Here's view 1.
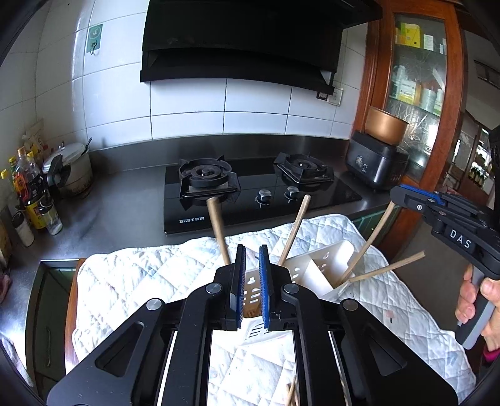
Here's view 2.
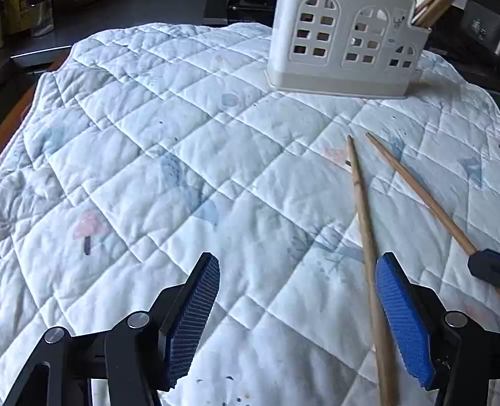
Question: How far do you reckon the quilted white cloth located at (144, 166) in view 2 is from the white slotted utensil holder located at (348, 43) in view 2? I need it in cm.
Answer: 24.8 cm

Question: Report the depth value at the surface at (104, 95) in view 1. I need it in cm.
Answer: 53.3 cm

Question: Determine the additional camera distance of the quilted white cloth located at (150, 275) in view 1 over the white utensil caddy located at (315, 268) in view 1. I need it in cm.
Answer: 7.8 cm

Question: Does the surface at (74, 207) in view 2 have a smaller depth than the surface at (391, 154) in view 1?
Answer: yes

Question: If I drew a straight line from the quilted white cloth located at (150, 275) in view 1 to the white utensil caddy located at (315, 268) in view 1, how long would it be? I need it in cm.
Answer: 31.0 cm

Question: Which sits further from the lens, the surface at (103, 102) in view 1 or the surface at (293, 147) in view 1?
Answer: the surface at (293, 147) in view 1

